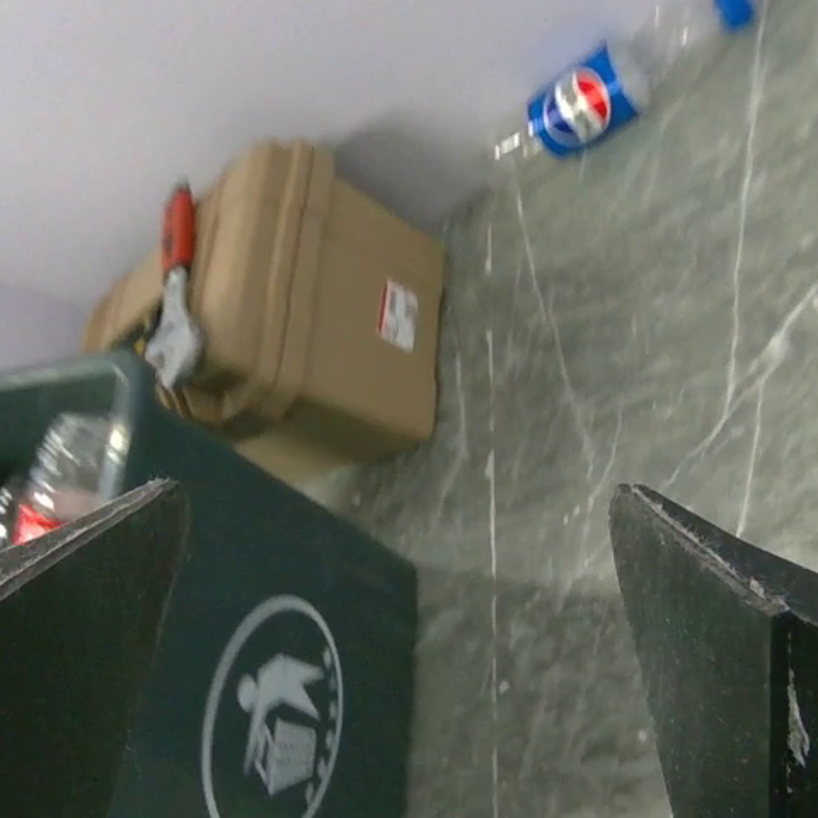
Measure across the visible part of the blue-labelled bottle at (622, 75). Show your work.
Actual span ≈ 5.7 cm
Edge pixels: (600, 46), (647, 107)
Span in the image = √((647 - 600)² + (107 - 46)²) = 77 px
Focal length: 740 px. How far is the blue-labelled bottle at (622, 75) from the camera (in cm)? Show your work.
Depth = focal length · actual span / span in the image = 740 · 5.7 / 77 = 54.8 cm
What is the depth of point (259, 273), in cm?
53.8
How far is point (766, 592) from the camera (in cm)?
8.8
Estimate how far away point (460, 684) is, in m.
0.536
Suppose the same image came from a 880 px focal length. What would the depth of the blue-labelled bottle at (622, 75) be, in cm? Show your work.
Depth = focal length · actual span / span in the image = 880 · 5.7 / 77 = 65.1 cm
